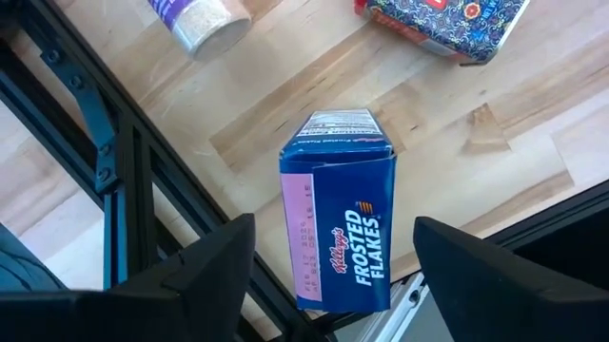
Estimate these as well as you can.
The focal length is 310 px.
Operator: I wonder if the point at (170, 39) is further away from the camera than the point at (542, 281). Return a boolean.
Robot: true
Operator: depth from camera for the point at (75, 17)
Round it.
Robot: approximately 9 inches
Operator: If I'm looking through this camera, how far away is the point at (219, 191)? Round it.
Robot: approximately 10 inches
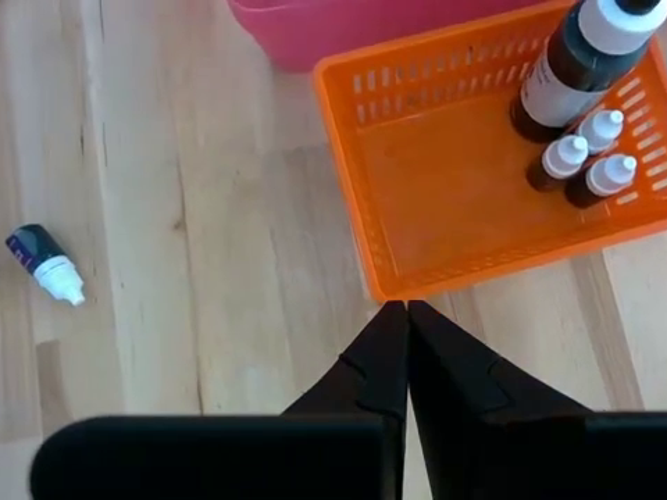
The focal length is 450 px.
Operator: I wonder if the point at (464, 143) is further away from the camera than the point at (594, 32). Return a boolean.
Robot: true
Operator: depth from camera for the point at (638, 361)
Round it.
Robot: approximately 9 inches
Operator: If I'm looking through this camera, how far away is the point at (392, 265)? Round it.
Robot: approximately 9 inches
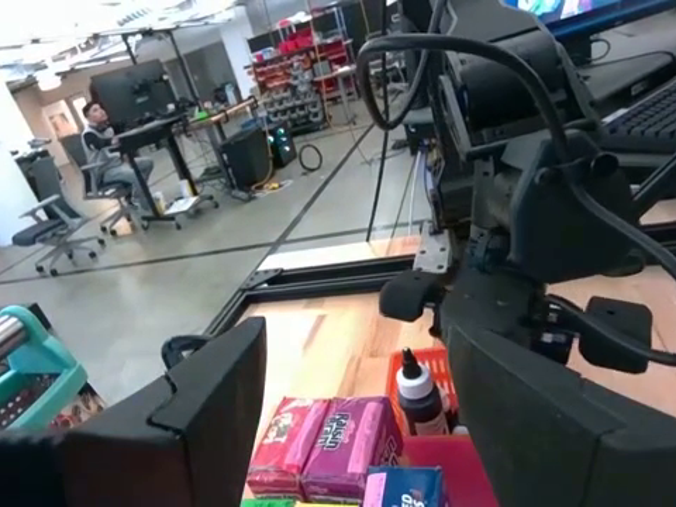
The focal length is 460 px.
Operator: I wonder if the point at (14, 59) is further away from the camera than the point at (171, 293). Return a boolean.
Robot: true
Operator: depth from camera for the point at (92, 402)
Round it.
Robot: approximately 14 inches
Operator: If I'm looking through this camera, how far away is the point at (306, 395)? Round it.
Robot: approximately 21 inches
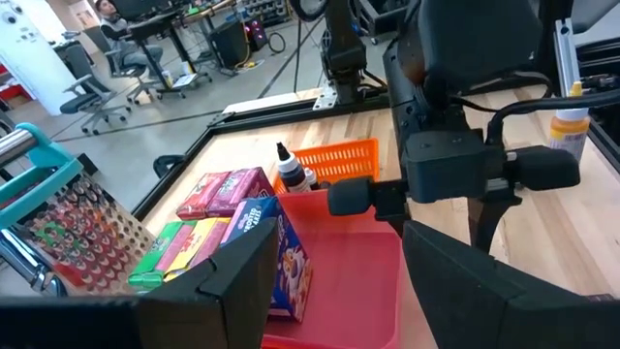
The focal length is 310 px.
Operator: I wonder if the point at (430, 160) is further away from the camera than the point at (553, 111). Return a boolean.
Robot: false
Operator: depth from camera for the point at (173, 116)
Round it.
Robot: approximately 141 inches
Operator: If I'm looking through this camera, how far away is the point at (263, 35)? Round it.
Robot: approximately 183 inches
